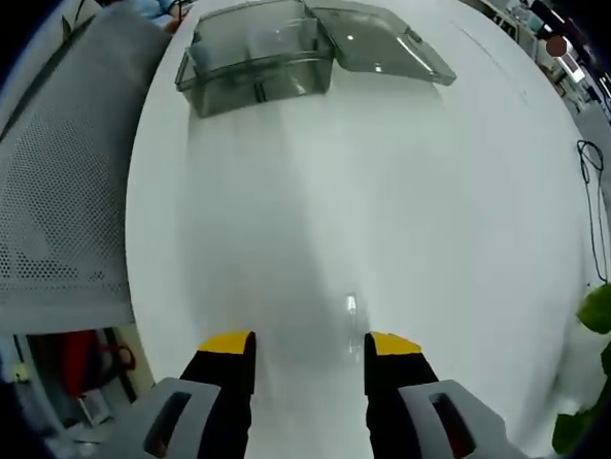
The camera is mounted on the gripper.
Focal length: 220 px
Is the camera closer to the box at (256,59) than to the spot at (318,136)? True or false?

true

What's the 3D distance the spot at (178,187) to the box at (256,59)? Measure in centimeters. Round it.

~11 centimeters

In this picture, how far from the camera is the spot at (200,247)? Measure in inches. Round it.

~5 inches

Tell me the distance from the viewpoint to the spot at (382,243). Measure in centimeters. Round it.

~13 centimeters

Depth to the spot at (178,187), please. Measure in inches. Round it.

~6 inches

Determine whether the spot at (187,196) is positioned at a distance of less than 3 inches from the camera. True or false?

false

